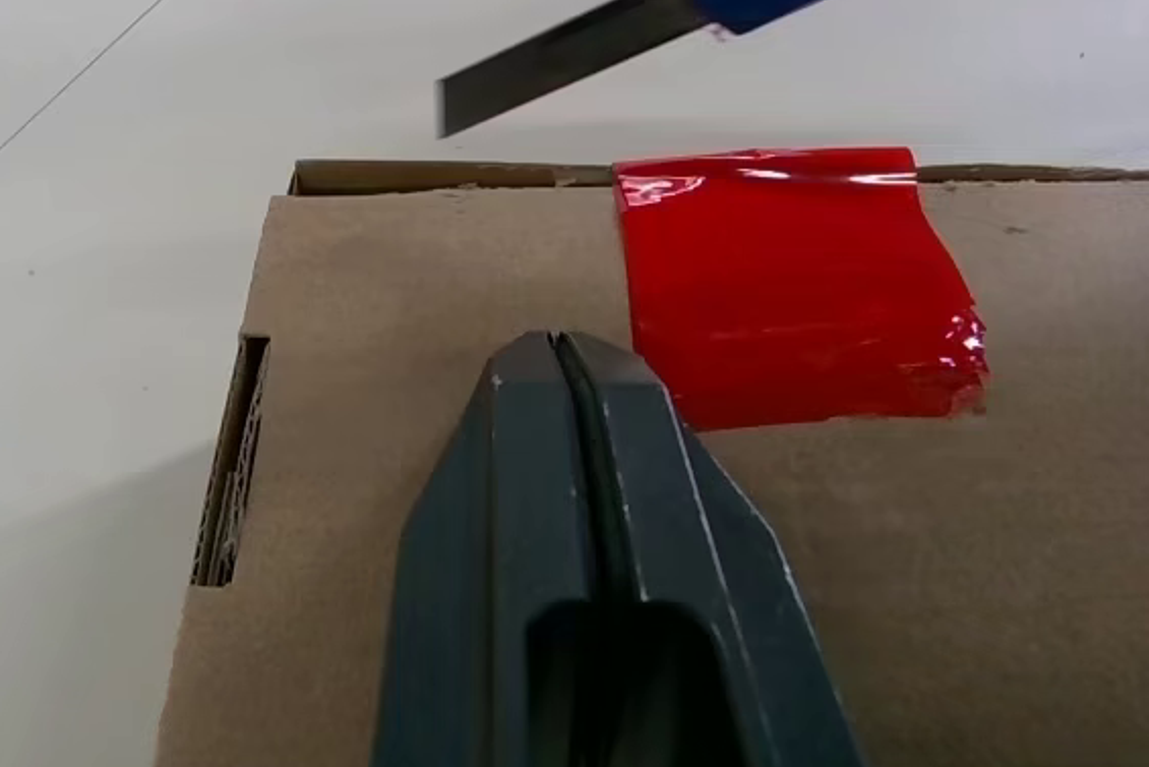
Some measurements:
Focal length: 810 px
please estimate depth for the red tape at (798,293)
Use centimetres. Estimated at 10.9 centimetres.
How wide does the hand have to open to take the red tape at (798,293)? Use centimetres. I'd put it at 4.6 centimetres.
